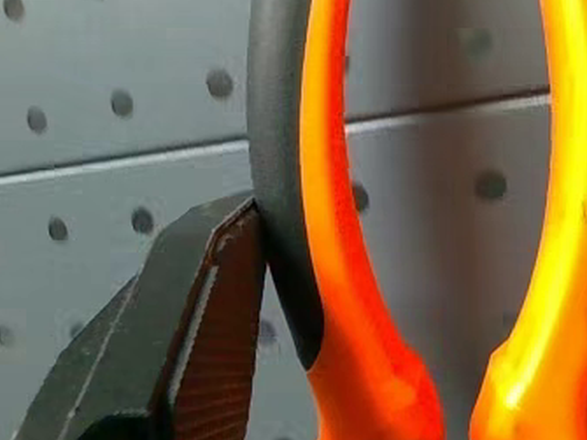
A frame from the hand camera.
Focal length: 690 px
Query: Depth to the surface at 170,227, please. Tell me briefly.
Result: Measured from the camera, the surface at 170,227 is 8.3 cm away.
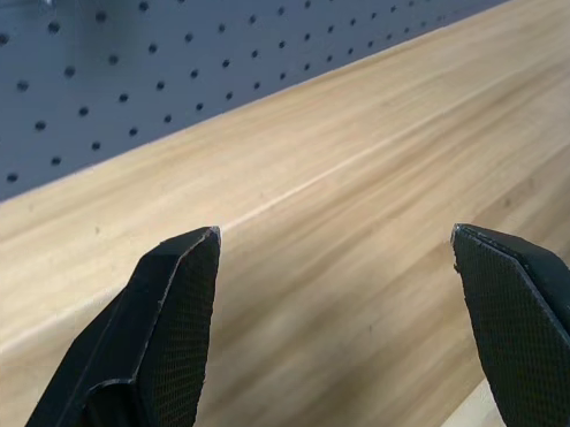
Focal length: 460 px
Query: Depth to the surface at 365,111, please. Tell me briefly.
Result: Measured from the camera, the surface at 365,111 is 34.2 cm away.
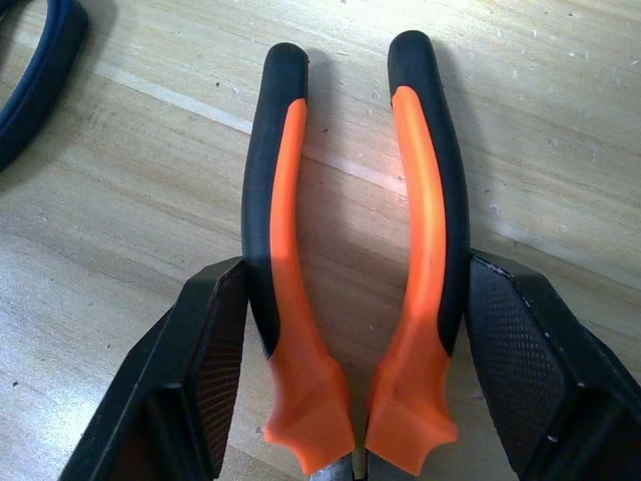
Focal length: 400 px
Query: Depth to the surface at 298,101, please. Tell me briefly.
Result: Measured from the camera, the surface at 298,101 is 10.0 cm away.
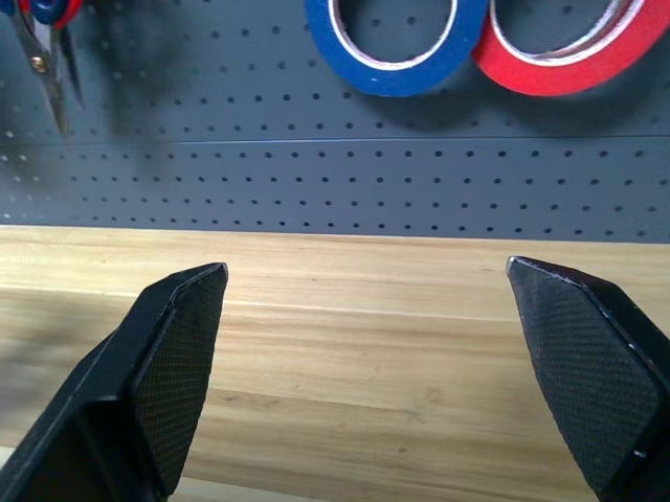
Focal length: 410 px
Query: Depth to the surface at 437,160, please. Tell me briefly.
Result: Measured from the camera, the surface at 437,160 is 36.0 cm away.
